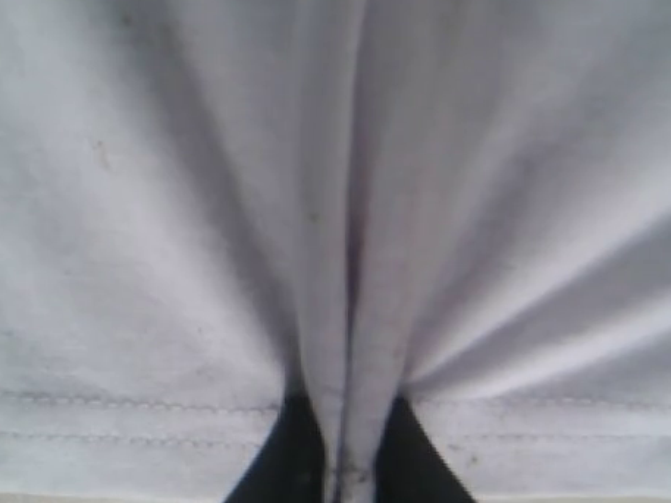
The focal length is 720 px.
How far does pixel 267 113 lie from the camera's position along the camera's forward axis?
0.10 m

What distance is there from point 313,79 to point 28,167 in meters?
0.04

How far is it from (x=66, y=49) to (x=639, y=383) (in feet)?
0.33

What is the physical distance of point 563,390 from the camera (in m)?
0.12

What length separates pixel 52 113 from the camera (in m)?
0.10

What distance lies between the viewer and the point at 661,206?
0.347 ft

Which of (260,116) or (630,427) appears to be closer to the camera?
(260,116)

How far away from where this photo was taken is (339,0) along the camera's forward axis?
0.09 m

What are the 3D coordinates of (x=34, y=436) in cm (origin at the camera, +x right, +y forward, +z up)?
(-4.7, 11.5, -2.9)

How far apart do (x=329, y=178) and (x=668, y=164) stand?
0.159 ft

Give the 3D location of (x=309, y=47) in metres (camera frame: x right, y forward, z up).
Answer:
(-0.003, 0.091, 0.025)

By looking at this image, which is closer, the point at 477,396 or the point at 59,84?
the point at 59,84

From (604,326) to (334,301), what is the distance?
0.04 m

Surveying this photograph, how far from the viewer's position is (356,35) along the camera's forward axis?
0.09m

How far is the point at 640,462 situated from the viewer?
0.12 meters

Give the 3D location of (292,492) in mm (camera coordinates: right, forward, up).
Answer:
(-5, 87, -29)

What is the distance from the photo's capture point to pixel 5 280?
10.6 cm

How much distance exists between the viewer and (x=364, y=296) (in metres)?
0.10

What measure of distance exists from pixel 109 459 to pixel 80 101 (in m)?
0.06

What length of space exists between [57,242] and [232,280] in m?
0.03

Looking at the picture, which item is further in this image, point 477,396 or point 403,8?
point 477,396
